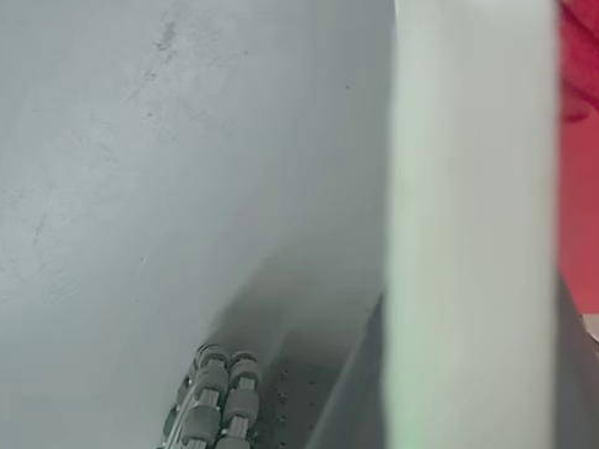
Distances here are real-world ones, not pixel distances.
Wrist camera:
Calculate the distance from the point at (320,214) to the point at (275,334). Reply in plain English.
Roughly 11.2 centimeters.

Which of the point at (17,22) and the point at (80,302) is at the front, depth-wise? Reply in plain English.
Closer: the point at (17,22)

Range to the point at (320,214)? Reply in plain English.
49.4 centimeters, roughly.

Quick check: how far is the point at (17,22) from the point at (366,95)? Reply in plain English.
roughly 22.4 centimeters

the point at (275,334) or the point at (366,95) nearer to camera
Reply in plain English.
The point at (366,95) is closest.

